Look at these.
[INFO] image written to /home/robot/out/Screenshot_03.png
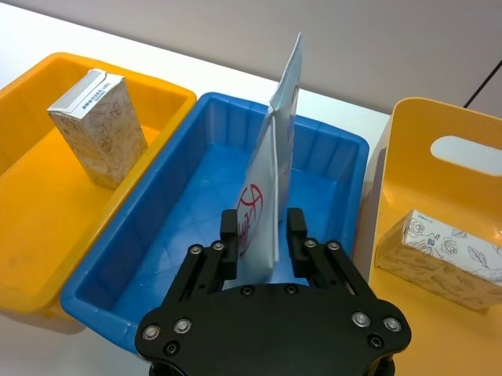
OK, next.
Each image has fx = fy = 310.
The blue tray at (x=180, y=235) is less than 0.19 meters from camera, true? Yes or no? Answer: No
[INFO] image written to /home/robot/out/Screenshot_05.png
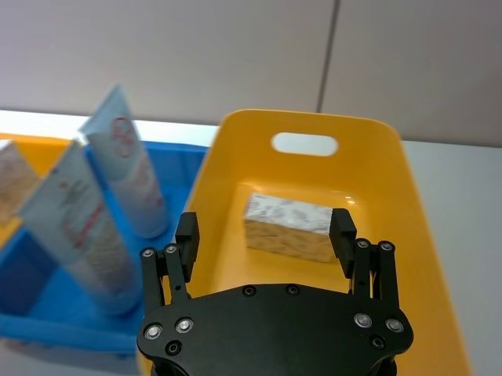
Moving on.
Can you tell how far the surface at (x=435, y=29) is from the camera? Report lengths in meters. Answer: 0.405
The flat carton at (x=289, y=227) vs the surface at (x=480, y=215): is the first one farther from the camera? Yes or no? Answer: No
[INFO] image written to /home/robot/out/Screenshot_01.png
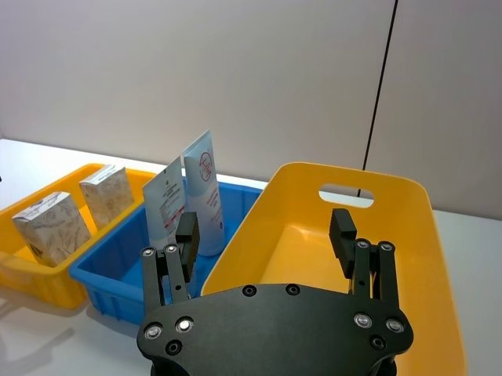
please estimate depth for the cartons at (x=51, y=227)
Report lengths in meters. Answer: 0.371
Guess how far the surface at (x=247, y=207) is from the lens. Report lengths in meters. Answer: 0.504
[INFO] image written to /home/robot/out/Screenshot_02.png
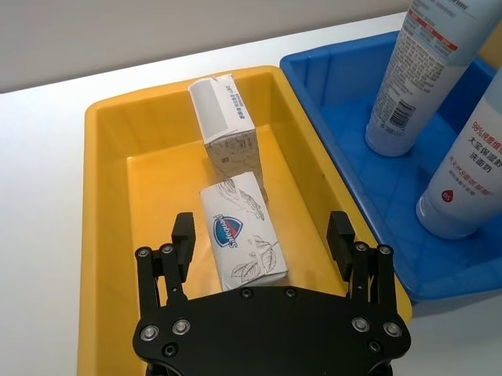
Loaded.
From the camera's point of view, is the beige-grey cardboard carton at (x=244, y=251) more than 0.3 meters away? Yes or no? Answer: No
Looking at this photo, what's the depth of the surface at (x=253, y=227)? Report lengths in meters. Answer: 0.157
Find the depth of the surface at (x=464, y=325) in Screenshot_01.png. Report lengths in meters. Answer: 0.374
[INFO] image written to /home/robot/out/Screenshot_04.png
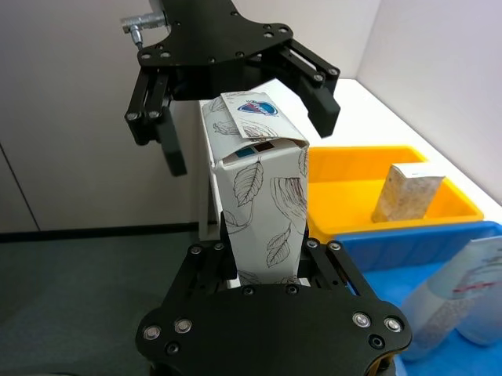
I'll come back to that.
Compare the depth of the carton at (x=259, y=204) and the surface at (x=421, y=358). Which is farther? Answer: surface at (x=421, y=358)
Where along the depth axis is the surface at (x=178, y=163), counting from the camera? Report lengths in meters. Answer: 0.154
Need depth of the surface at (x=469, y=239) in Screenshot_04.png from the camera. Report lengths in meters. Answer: 0.410
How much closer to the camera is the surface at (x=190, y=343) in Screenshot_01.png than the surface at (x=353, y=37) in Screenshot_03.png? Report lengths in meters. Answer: 0.284
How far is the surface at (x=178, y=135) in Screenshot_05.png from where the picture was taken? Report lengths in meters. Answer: 0.538
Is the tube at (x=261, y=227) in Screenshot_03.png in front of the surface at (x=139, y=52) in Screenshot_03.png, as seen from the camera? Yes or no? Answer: Yes
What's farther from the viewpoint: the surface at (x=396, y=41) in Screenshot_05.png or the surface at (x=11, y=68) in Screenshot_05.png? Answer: surface at (x=11, y=68) in Screenshot_05.png
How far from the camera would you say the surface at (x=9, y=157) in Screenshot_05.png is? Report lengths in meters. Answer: 0.339
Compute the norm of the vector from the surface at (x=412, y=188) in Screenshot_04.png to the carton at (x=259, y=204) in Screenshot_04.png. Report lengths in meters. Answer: 0.351
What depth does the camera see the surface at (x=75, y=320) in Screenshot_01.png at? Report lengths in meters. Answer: 0.368
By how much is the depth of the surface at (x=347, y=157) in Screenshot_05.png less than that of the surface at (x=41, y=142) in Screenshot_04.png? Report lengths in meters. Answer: 0.556
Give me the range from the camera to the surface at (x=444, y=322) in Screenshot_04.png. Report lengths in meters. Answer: 0.269
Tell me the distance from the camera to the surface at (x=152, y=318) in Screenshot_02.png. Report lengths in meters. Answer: 0.113
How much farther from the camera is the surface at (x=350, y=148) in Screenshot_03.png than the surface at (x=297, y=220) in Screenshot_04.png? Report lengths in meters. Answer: 0.184
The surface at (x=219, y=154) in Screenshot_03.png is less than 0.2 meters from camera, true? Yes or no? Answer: No
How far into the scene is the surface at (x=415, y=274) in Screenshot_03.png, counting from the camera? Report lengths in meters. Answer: 0.281
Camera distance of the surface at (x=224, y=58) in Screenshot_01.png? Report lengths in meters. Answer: 0.557
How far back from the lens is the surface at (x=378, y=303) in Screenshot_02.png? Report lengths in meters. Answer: 0.131
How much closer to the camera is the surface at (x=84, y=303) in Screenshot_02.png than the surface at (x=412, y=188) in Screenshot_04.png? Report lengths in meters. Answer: 0.217
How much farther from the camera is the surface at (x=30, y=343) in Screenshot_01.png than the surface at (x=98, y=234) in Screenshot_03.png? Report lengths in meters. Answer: 0.126
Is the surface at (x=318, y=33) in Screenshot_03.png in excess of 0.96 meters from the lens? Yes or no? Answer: No
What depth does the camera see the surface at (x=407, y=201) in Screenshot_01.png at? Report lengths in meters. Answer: 0.420
